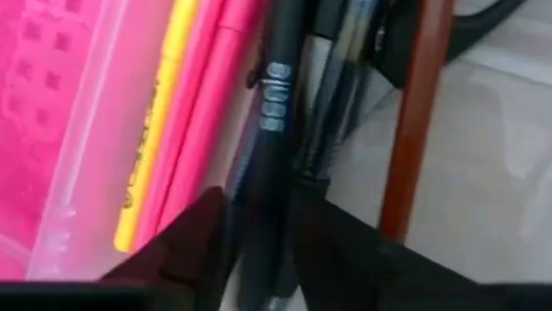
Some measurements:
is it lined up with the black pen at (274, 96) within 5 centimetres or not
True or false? true
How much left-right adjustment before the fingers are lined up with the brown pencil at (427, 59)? right: 33 millimetres
